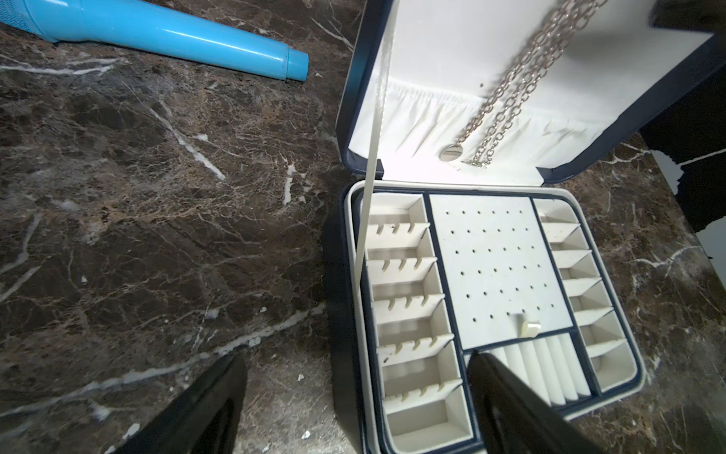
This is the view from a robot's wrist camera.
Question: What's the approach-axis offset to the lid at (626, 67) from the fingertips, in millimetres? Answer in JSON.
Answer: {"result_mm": 138}

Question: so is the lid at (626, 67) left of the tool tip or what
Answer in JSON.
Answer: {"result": false}

